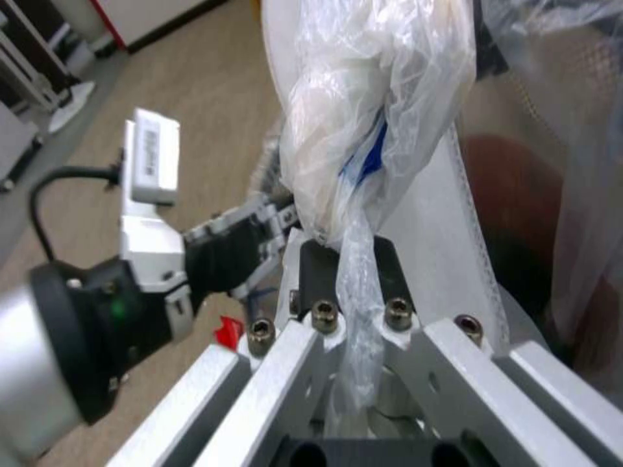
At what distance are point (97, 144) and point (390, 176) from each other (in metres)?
1.769

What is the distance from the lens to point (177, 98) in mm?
1425

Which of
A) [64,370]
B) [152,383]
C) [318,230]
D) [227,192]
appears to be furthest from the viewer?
[227,192]

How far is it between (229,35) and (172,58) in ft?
1.265

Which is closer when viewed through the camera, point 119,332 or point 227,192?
point 119,332

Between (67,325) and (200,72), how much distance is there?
148.9 cm

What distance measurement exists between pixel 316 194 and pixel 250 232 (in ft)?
0.314

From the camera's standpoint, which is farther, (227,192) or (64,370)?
(227,192)

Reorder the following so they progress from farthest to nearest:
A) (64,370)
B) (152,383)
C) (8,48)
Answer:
(8,48), (152,383), (64,370)

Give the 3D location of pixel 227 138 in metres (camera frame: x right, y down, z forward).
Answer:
(-0.299, -0.247, 1.097)

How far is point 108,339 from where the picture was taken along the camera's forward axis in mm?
164

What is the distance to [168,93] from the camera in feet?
4.876

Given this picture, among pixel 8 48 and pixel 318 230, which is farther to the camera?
pixel 8 48

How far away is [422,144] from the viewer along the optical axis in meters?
0.113

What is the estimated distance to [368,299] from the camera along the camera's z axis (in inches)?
3.95

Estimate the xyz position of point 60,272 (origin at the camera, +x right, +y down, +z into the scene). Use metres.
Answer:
(-0.130, 0.015, 0.160)

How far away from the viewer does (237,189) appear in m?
0.938

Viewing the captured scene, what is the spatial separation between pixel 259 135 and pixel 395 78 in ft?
3.159

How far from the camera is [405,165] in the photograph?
0.375 feet

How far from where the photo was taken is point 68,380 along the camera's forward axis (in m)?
0.149

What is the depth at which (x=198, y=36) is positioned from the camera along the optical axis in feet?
5.564

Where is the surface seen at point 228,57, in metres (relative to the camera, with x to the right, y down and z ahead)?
(-0.380, -0.592, 1.414)

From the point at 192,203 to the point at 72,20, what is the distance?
1.697 meters
